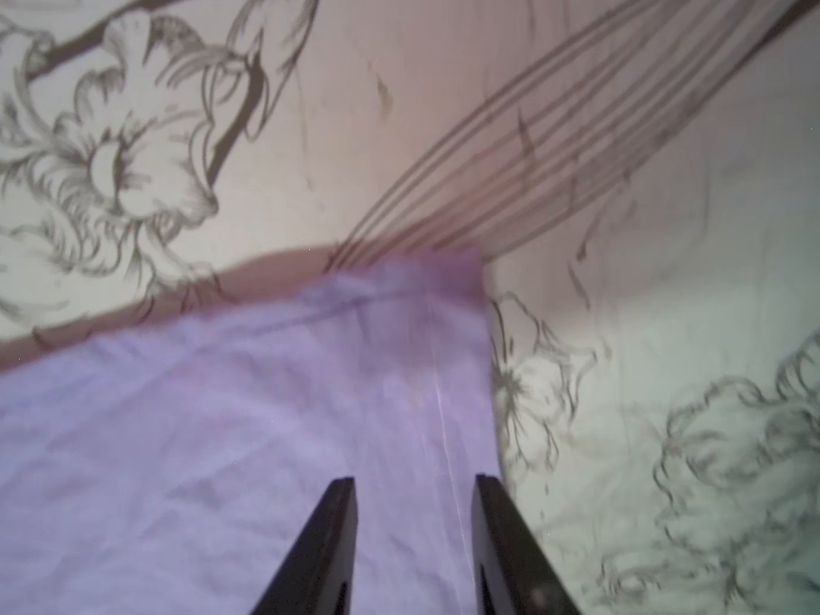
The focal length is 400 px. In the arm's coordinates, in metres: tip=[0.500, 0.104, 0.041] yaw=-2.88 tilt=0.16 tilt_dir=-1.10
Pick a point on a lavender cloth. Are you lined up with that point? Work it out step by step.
Lavender cloth: at (91, 493)
Spot straight below the gripper: (419, 425)
Error right in the image ≈ -0.109 m
Error up in the image ≈ -0.030 m
Image right, in the arm's axes = (cos(yaw), sin(yaw)) = (cos(-2.88), sin(-2.88)) = (-0.966, -0.259)
Image up, in the arm's axes = (-sin(yaw), cos(yaw)) = (0.259, -0.966)
Move = error right * image right + error up * image up = -0.109 * (-0.966, -0.259) + (-0.030) * (0.259, -0.966) = (0.098, 0.057) m
Goal = tip + move = (0.500, 0.104) + (0.098, 0.057) = (0.598, 0.161) m
Length of the move = sqrt(0.098^2 + 0.057^2) = 0.113 m
Lined up (within 0.02 m)? 0.113 >= 0.02, so no
